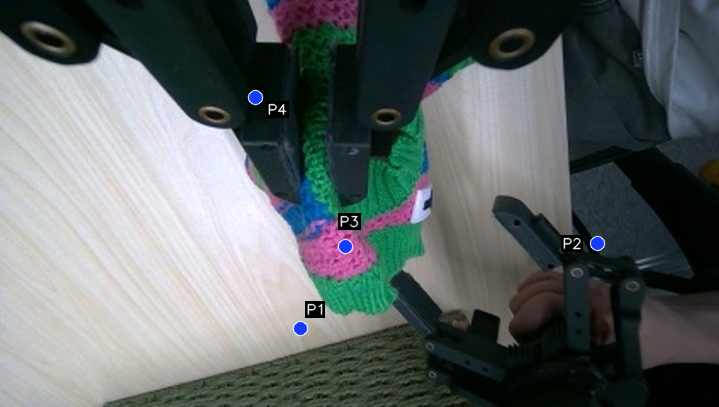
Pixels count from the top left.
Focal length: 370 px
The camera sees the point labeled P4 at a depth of 7.7cm.
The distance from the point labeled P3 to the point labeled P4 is 5.0cm.
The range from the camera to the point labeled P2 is 115.8cm.
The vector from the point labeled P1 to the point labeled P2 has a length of 114.9cm.
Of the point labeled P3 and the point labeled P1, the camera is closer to the point labeled P3.
